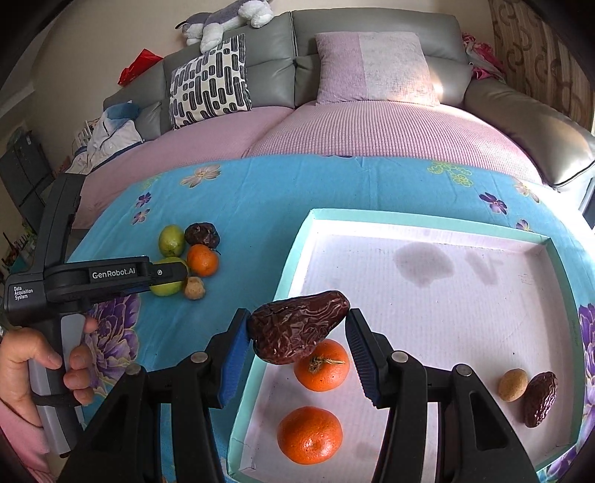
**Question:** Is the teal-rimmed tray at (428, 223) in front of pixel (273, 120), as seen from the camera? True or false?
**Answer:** true

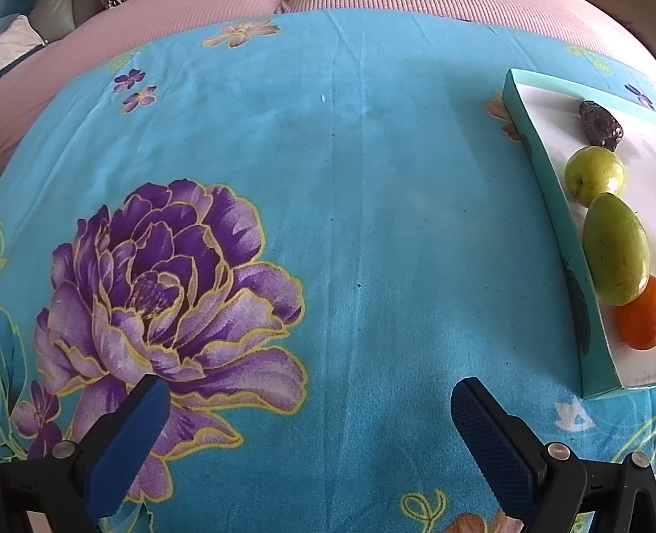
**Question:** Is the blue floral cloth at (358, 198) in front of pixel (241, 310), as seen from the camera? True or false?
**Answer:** false

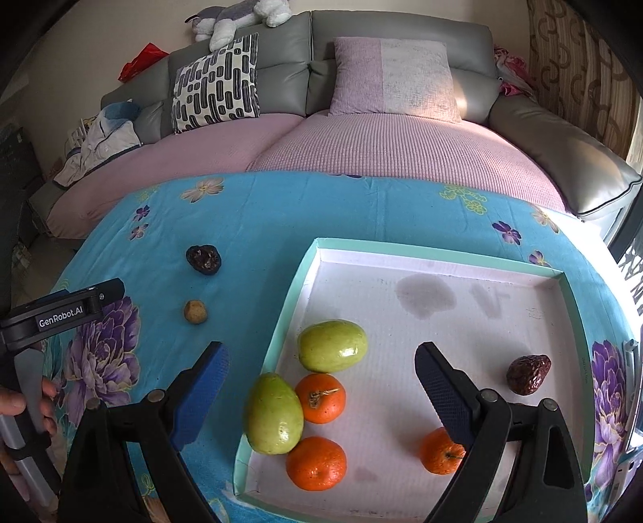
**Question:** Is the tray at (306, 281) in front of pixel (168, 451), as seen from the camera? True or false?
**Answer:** false

